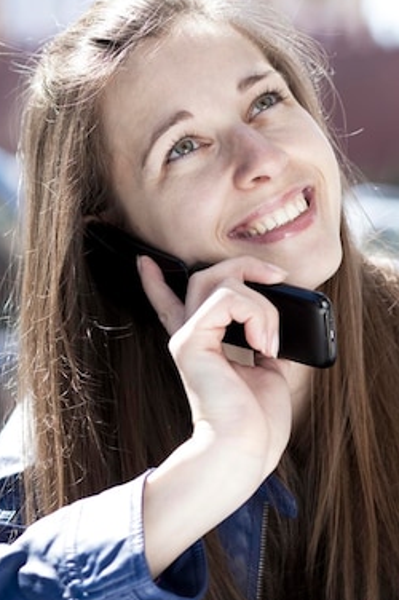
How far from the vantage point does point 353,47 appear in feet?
115

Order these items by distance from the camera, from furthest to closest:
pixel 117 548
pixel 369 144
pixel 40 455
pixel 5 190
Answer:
pixel 369 144
pixel 5 190
pixel 40 455
pixel 117 548

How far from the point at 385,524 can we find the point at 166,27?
33.3 inches

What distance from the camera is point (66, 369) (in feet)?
6.93

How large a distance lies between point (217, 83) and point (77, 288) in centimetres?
39

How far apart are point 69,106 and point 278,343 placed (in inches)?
21.9

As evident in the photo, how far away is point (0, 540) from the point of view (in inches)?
77.8

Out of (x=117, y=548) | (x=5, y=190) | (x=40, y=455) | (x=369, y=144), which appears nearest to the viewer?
(x=117, y=548)

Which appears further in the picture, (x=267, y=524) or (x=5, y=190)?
(x=5, y=190)

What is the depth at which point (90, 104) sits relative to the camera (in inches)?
86.6

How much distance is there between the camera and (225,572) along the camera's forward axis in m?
2.00

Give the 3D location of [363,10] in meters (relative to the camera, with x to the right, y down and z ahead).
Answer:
(7.91, -14.01, 66.51)

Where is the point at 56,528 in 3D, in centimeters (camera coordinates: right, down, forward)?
(-17, 28, 168)

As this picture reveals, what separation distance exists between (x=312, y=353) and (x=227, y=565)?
13.1 inches

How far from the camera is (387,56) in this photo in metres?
34.7

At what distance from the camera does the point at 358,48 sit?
3504cm

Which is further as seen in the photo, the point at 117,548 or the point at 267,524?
the point at 267,524

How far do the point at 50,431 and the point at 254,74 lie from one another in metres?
0.64

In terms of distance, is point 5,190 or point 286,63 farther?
point 5,190

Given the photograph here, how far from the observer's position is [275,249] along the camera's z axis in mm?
2071

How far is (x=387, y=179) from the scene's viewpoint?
34.5 meters

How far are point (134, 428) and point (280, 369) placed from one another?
278 millimetres

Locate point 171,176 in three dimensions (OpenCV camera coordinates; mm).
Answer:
(-43, -192, 2153)
